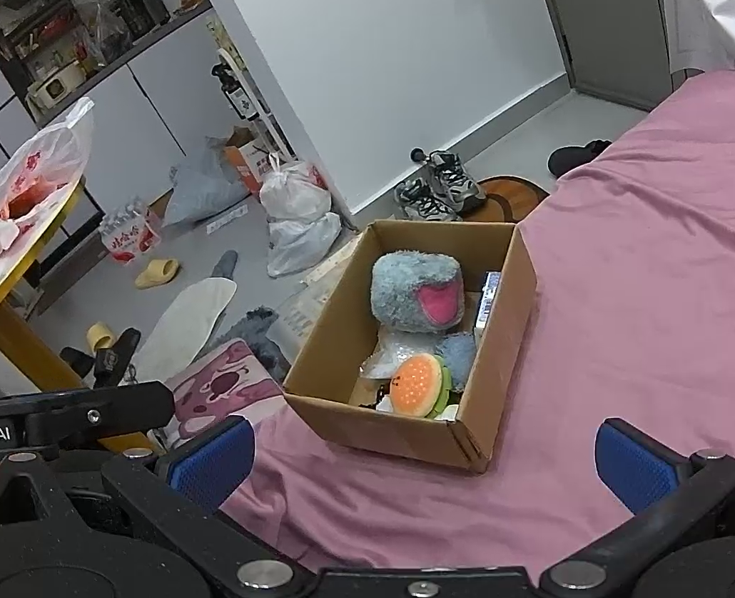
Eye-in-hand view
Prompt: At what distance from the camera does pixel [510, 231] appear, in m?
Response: 0.453 metres

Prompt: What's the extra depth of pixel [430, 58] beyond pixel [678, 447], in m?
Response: 1.091 metres

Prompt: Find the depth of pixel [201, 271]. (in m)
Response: 1.849 metres

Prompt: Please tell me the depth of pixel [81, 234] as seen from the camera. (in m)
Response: 2.695 metres

